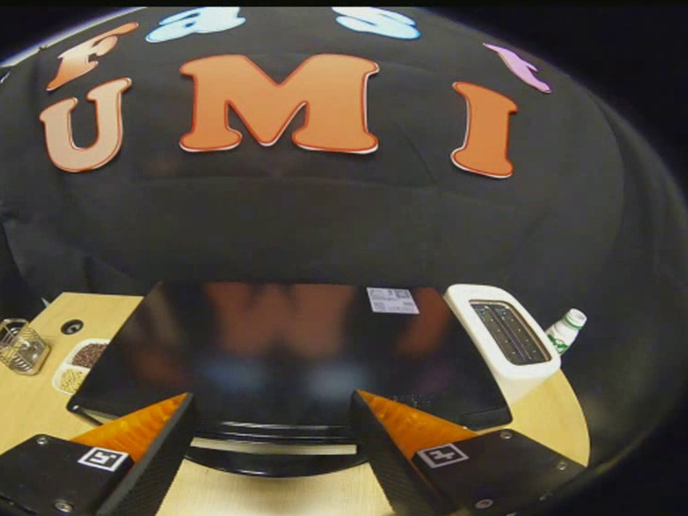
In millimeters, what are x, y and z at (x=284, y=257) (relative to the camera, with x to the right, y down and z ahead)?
(-131, -3, 655)

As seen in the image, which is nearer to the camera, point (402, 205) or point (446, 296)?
point (446, 296)

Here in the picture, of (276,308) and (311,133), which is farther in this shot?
(311,133)

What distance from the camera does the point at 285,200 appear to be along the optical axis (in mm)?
598

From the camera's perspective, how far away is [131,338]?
0.21 m

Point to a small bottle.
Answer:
(566,330)

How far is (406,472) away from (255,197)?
23.60 inches

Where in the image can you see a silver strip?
(276, 448)

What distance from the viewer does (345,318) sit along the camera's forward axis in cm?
28.5

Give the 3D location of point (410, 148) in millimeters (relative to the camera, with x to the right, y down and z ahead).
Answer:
(147, -257, 567)

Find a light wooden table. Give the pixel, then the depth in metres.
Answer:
(268,514), 0.201 metres

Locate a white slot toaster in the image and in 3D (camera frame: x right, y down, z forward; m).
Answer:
(503, 337), at (0.222, 0.109, 0.348)

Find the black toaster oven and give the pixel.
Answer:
[284, 359]

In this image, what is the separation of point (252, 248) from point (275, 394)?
1.639 ft

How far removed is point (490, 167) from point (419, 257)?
0.30 meters

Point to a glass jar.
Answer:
(19, 345)

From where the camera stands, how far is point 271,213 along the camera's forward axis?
0.61 meters

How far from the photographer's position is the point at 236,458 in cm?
23.8

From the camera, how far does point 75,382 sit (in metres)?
0.29

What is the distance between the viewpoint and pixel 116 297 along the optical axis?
50.6 cm

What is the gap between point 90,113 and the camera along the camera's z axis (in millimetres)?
430

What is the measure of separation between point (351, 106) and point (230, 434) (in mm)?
608

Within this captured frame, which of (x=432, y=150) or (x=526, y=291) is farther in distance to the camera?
(x=526, y=291)
